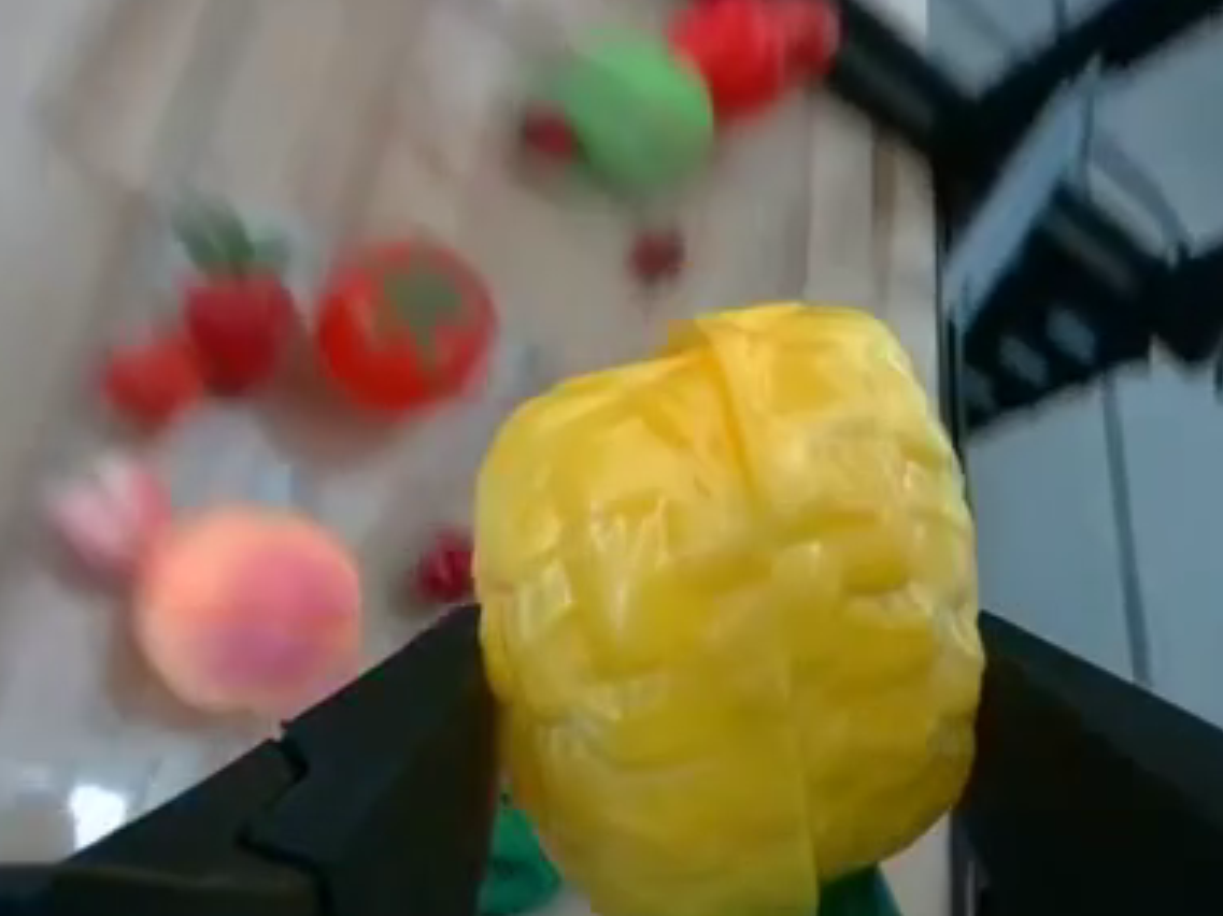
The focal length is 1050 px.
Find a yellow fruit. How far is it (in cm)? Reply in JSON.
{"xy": [727, 530], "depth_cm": 8.2}
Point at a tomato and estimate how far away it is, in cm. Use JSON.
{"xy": [404, 314], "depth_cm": 29.9}
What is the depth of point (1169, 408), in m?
2.727
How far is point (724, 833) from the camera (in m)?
0.085
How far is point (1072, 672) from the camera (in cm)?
8.8
